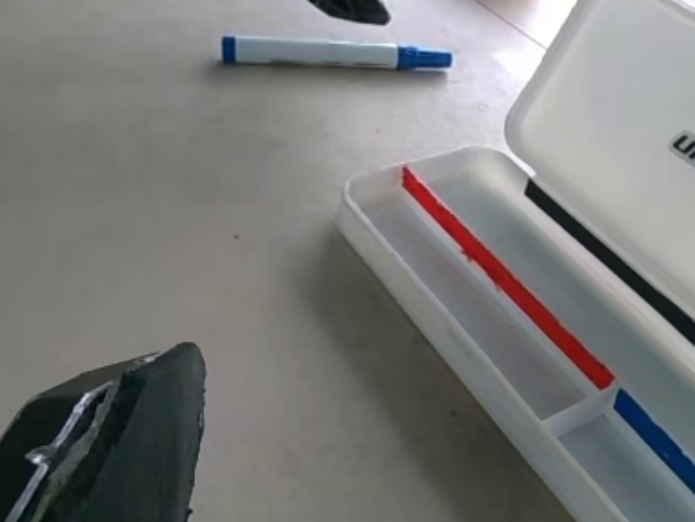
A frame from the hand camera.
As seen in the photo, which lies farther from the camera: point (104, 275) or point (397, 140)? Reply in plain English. Point (397, 140), it's more distant.
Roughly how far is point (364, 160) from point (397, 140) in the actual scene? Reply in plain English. Around 0.025 meters.
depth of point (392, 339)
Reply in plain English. About 0.249 meters from the camera.
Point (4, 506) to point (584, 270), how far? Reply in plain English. They're about 0.259 meters apart.
